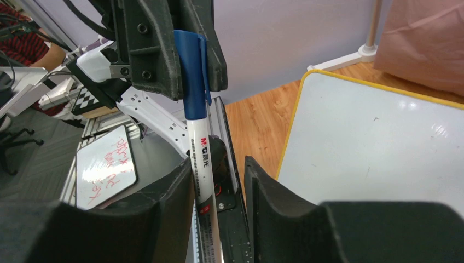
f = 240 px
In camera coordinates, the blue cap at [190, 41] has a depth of 10.3 centimetres.
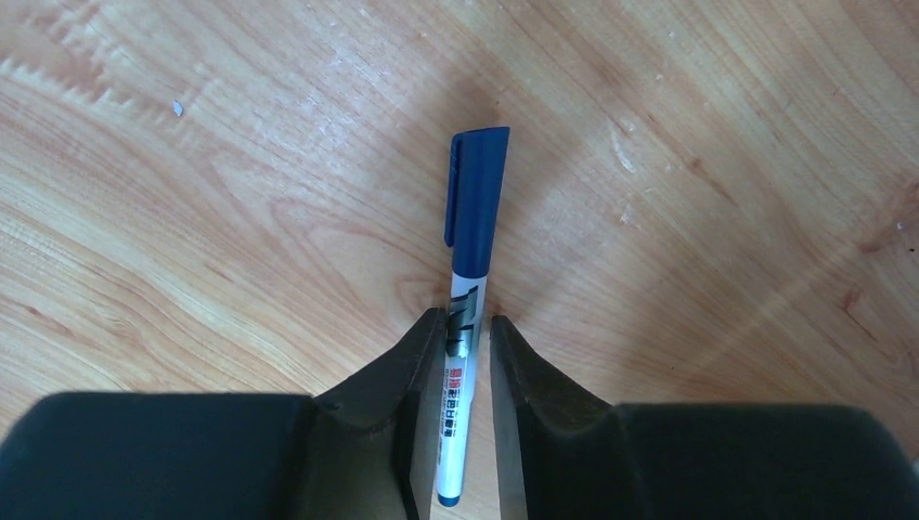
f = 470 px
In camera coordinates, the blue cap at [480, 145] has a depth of 11.8 centimetres.
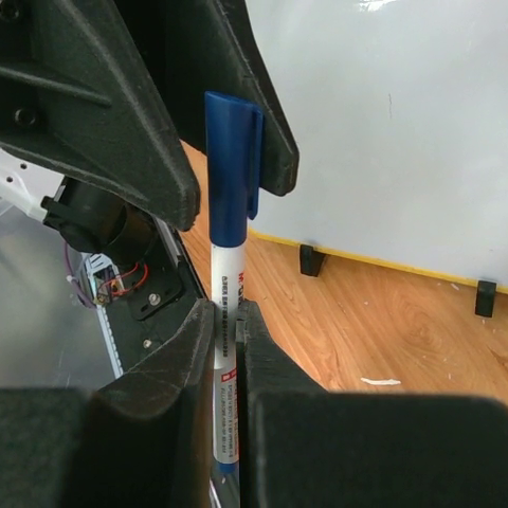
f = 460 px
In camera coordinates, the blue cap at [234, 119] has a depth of 11.1 centimetres.
